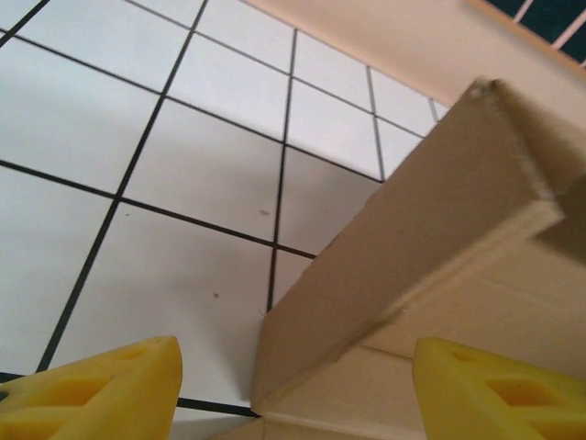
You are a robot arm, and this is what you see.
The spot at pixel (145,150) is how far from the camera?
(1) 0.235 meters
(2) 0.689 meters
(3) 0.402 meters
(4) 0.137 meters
1

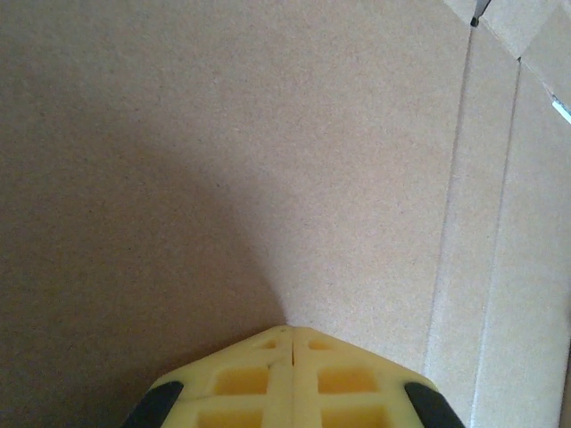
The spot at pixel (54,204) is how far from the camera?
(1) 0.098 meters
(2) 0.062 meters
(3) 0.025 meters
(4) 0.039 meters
2

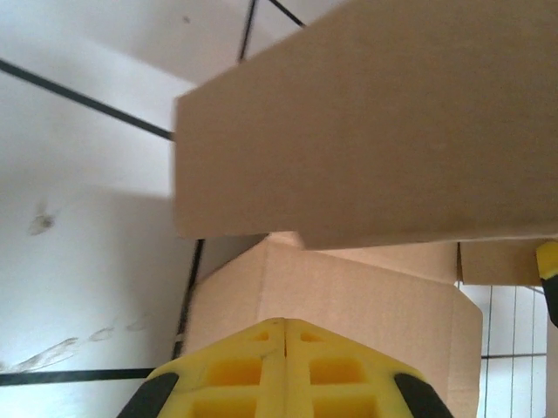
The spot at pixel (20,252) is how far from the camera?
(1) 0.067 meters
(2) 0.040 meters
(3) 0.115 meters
3

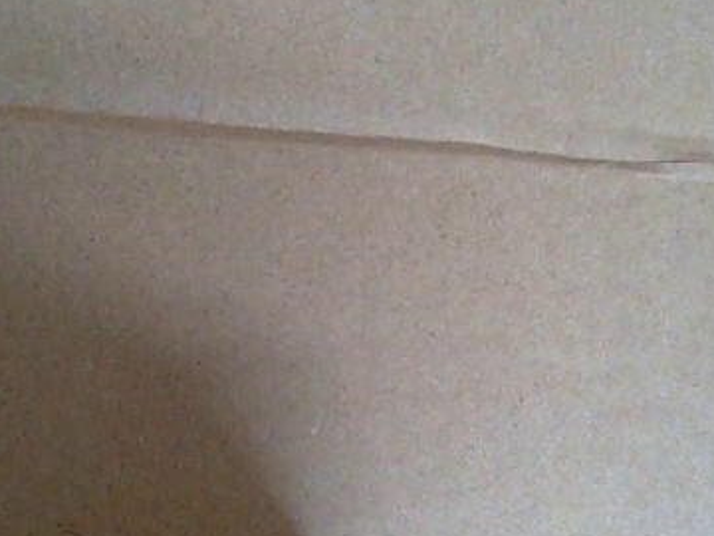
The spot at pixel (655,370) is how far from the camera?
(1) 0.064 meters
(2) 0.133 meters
2

